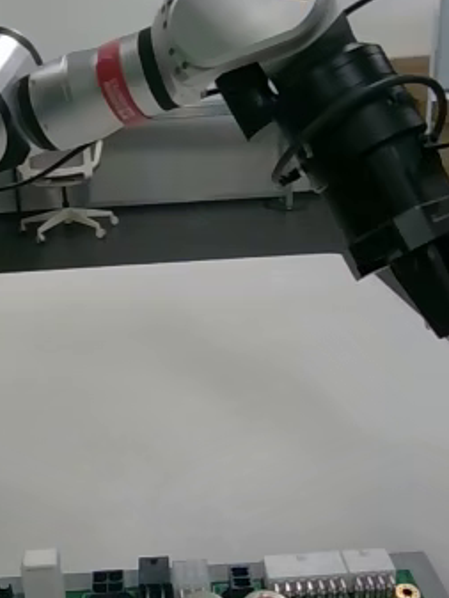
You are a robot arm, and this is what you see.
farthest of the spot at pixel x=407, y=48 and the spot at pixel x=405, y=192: the spot at pixel x=407, y=48
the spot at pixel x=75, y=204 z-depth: 488.2 cm
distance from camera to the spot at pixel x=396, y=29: 479.6 cm
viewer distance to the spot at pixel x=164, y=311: 102.9 cm
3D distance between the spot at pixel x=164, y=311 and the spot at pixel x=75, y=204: 403.2 cm
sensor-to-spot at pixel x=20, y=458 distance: 63.3 cm
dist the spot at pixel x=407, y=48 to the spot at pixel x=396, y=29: 14.7 cm
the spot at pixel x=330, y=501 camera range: 57.6 cm
